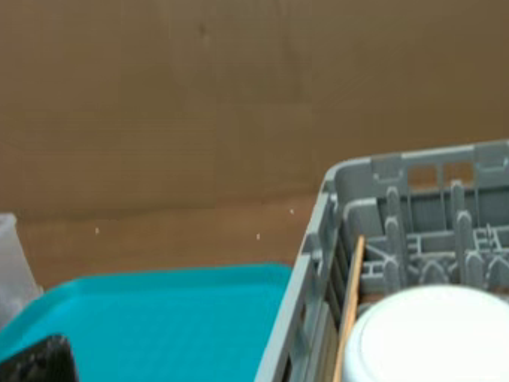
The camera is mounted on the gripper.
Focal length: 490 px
[INFO] the dish rack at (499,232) left-right relation to gripper: right
[INFO] the dish rack observed depth (m): 0.449
